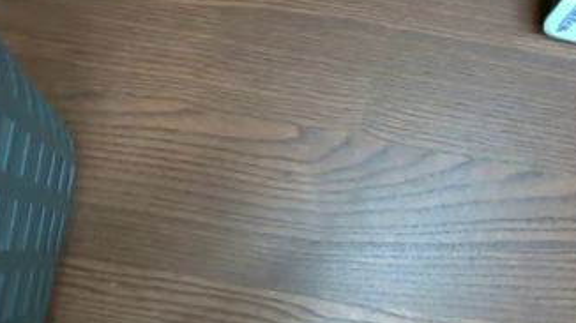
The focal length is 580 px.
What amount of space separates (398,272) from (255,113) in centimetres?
15.8

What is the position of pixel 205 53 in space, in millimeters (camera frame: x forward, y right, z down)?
(440, -61, -80)

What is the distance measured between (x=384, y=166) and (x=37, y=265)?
0.244 meters

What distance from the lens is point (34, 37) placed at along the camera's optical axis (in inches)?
17.28

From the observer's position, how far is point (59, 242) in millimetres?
375

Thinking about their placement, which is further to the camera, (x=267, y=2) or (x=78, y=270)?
(x=267, y=2)

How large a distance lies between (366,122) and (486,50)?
4.33 inches

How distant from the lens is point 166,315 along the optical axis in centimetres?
40.3

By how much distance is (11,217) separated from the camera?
10.86 inches

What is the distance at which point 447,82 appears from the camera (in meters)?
0.441

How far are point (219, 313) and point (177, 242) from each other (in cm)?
5.9

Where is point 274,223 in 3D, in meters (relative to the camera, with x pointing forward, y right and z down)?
(0.418, -0.010, 0.045)

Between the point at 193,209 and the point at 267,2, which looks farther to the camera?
the point at 267,2

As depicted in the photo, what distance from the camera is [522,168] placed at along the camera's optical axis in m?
0.430

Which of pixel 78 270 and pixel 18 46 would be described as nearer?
pixel 78 270

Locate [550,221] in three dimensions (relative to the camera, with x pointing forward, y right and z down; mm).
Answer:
(423, 196, 45)

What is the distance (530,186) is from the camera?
0.428 meters

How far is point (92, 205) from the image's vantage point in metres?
0.416

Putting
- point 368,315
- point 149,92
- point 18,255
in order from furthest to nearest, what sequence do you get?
point 149,92, point 368,315, point 18,255

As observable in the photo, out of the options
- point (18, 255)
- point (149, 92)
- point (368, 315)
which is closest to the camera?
point (18, 255)

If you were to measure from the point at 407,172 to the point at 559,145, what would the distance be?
4.68 inches

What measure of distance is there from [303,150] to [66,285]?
0.196 m

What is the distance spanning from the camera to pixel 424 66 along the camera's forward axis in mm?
443
